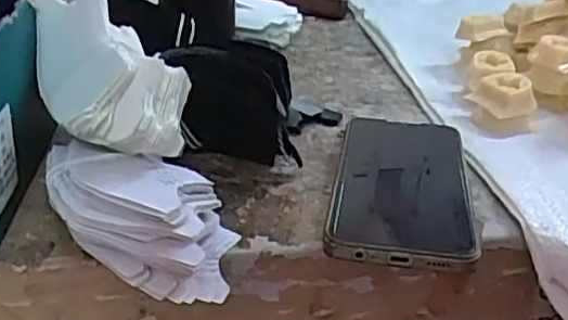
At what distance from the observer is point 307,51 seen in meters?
0.628

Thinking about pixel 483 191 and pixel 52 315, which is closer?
pixel 52 315

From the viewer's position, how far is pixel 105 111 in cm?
33.6

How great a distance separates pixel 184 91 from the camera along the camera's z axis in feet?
1.138

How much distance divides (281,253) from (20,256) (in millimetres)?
126

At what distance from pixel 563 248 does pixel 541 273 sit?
1.9 centimetres

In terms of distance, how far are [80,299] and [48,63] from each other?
14.0 centimetres

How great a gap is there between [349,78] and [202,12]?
137mm

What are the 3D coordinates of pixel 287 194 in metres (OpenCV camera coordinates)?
(0.002, 0.020, 0.382)

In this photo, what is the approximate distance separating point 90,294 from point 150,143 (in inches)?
3.12

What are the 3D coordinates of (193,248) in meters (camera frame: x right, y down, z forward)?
(-0.041, 0.041, 0.305)

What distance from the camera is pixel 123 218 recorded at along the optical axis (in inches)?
12.04

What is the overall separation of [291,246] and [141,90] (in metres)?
0.108

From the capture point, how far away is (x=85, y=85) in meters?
0.359

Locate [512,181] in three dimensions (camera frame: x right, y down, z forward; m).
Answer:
(0.134, 0.013, 0.386)

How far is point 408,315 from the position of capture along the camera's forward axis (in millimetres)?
357

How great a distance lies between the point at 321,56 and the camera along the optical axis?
0.622m

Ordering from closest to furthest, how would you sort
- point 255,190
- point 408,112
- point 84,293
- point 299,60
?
point 84,293
point 255,190
point 408,112
point 299,60

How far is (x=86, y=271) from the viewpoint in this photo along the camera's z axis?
0.323m

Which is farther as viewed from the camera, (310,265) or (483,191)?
(483,191)

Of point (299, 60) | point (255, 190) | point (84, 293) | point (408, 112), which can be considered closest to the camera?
point (84, 293)

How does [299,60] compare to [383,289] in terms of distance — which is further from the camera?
[299,60]

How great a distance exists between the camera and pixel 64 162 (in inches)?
13.88
